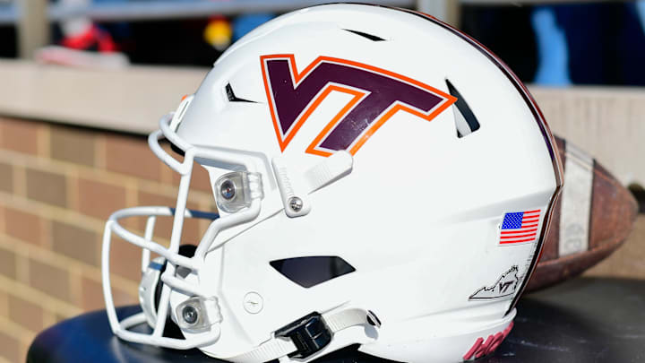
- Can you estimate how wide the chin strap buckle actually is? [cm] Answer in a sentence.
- To fit around the chin strap buckle, the fingers should spread 3.1 centimetres.
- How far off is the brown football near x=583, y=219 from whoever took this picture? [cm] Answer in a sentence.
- The camera's distance to the brown football near x=583, y=219 comes out to 108.6 centimetres.
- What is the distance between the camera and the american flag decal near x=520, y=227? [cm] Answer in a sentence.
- Relative to the camera, the american flag decal near x=520, y=227 sits at a depth of 92.9 centimetres.
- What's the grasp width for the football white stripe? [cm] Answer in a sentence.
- For the football white stripe, the width is 2.7 centimetres.
